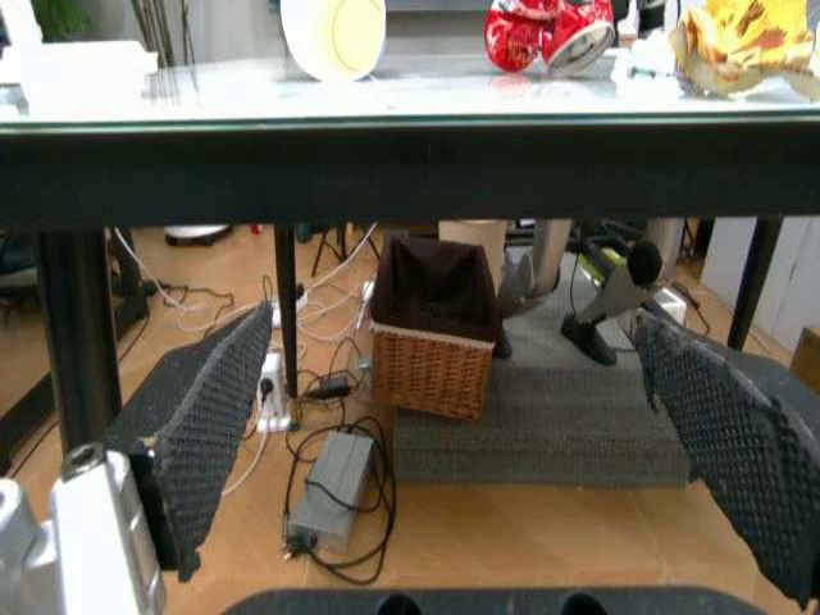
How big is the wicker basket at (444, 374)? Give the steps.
Actual size ≈ 28.5 cm
Edge pixels: (373, 362), (486, 382)
Apparent size = sqrt((486 - 373)^2 + (382 - 362)^2) = 115 px
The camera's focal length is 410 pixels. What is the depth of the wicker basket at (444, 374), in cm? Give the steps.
Depth = focal length * actual size / apparent size = 410 * 28.5 / 115 = 101.6 cm
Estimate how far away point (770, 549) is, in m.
0.078
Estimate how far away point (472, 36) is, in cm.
231.0
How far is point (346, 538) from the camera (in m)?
0.928
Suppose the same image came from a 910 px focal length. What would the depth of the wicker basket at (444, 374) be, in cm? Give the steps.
Depth = focal length * actual size / apparent size = 910 * 28.5 / 115 = 225.5 cm
